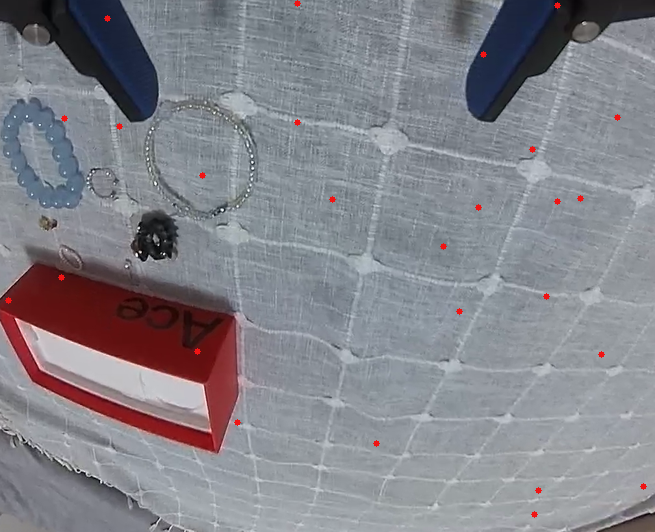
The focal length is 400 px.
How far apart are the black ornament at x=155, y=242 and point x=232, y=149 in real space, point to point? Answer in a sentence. I get 7.6cm.
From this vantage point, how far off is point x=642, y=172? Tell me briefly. Close to 15.5cm.
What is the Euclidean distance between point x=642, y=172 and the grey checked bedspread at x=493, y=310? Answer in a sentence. That's roughly 11.7cm.
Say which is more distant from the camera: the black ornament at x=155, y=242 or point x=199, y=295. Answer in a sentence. The more distant is point x=199, y=295.
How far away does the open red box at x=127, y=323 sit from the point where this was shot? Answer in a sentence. I'd say 23.3cm.
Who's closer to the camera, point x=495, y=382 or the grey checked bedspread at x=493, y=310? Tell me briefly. Should be the grey checked bedspread at x=493, y=310.
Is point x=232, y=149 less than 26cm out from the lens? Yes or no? Yes.
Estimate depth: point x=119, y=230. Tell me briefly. Maybe 22.3cm.
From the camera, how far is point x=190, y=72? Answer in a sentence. The depth is 15.7cm.
